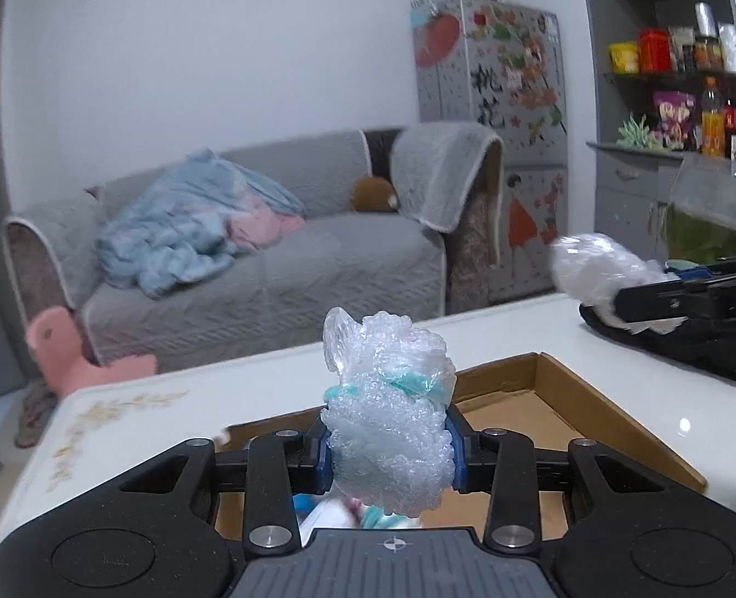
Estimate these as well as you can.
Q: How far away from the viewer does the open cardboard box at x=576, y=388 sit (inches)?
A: About 13.2 inches from the camera.
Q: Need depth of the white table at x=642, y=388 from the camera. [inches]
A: Somewhere near 14.9 inches.
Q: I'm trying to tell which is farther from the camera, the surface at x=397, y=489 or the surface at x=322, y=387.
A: It would be the surface at x=322, y=387.
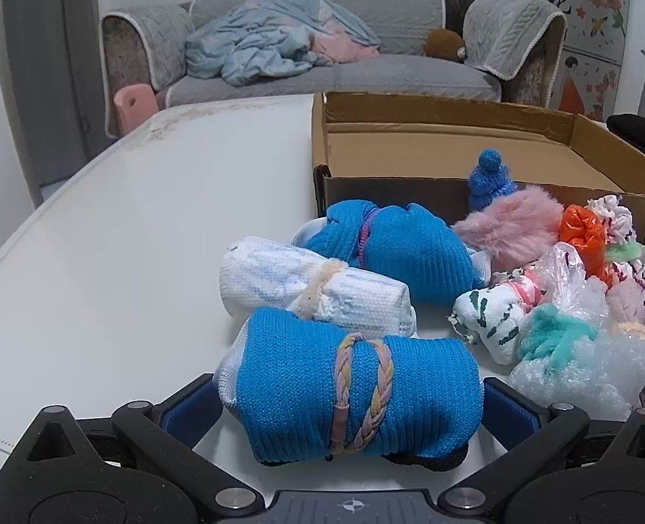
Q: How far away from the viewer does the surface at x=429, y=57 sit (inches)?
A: About 58.1 inches from the camera.
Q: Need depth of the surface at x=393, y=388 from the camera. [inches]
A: Somewhere near 4.3 inches.
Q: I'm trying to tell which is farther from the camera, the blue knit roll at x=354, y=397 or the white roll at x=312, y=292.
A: It would be the white roll.
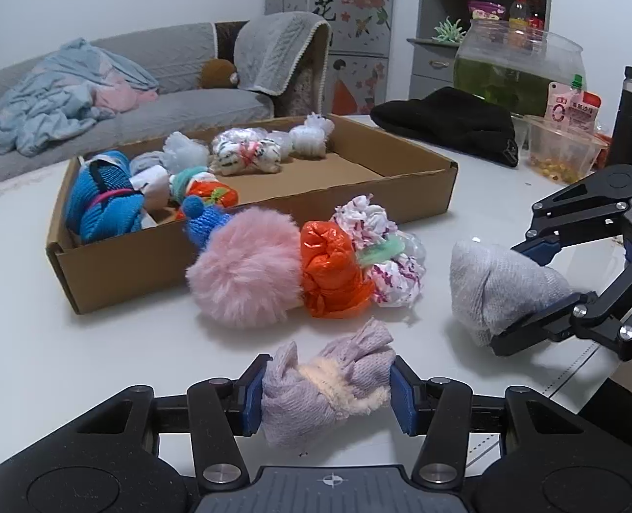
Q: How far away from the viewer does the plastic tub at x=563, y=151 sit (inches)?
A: About 17.5 inches from the camera.
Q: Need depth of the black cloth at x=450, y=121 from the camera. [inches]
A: Somewhere near 20.8 inches.
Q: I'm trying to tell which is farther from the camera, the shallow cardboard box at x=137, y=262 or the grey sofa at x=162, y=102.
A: It would be the grey sofa.
